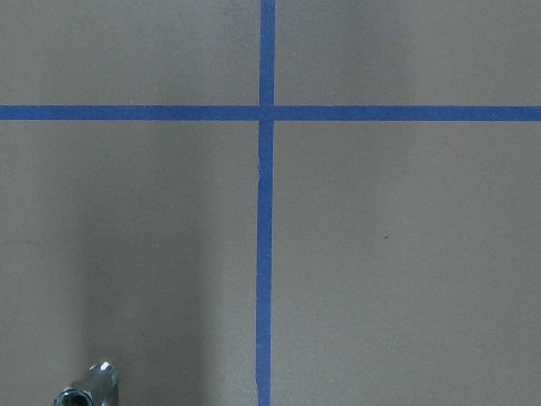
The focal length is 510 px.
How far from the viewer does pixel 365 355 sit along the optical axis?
1.162 ft

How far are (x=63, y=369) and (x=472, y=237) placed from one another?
0.29 metres

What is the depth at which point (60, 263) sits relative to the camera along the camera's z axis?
0.35m

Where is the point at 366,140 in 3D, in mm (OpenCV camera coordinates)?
(65, -43, 350)

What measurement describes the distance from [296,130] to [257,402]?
18.7cm

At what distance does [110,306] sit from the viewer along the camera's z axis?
1.148ft

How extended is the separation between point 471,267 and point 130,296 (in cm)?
23.3

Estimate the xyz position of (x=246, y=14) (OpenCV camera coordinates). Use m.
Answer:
(-0.016, -0.129, 0.346)

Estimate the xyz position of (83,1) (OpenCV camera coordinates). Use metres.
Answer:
(-0.130, -0.140, 0.344)

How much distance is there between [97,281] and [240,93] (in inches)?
6.40

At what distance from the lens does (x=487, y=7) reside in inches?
13.74

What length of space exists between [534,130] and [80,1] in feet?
1.06

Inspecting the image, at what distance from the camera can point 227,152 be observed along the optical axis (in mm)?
349

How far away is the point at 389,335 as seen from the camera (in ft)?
1.16

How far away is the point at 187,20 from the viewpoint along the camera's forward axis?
345mm

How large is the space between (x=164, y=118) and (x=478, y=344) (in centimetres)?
26.2

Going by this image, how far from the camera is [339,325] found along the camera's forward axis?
0.35 m

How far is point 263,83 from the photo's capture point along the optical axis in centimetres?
34.8
